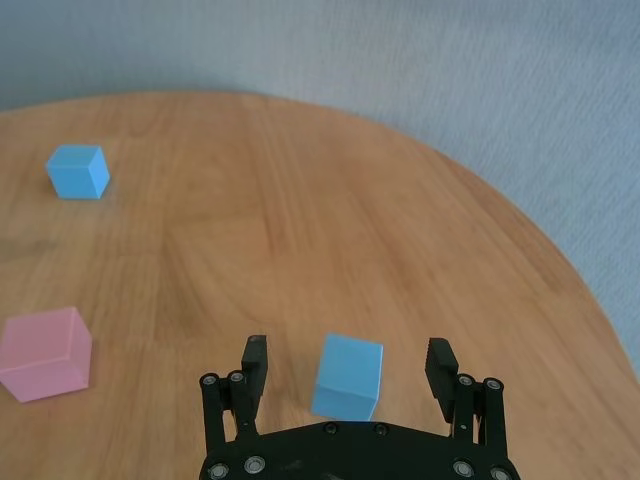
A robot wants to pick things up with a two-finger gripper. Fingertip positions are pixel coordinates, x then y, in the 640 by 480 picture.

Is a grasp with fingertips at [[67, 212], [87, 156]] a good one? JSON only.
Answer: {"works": true}

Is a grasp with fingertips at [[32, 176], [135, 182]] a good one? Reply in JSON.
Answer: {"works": true}

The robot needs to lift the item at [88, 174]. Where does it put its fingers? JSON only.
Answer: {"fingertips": [[48, 181], [118, 182]]}

